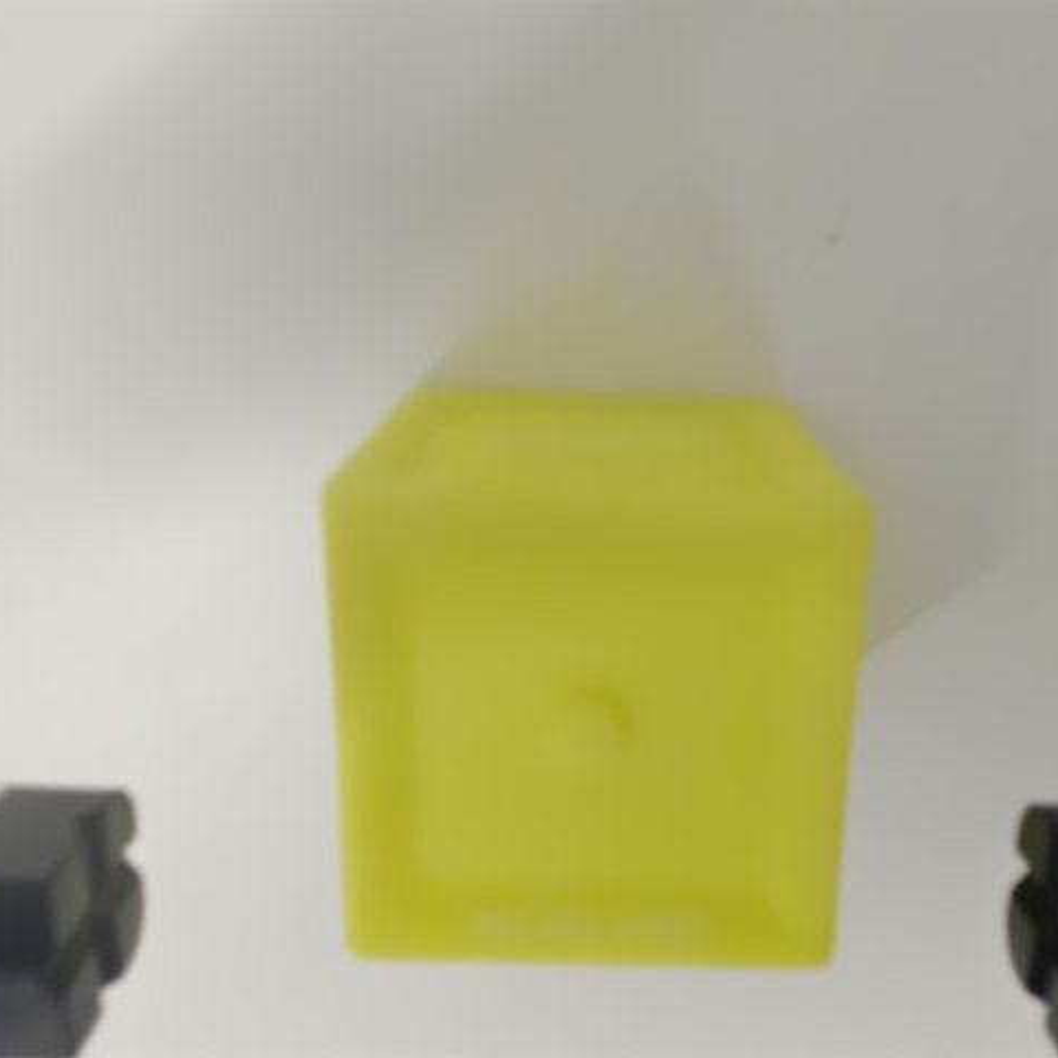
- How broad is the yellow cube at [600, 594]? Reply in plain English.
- I'd say 0.051 metres.
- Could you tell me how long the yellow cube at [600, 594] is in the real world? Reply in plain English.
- It's 0.073 metres long.
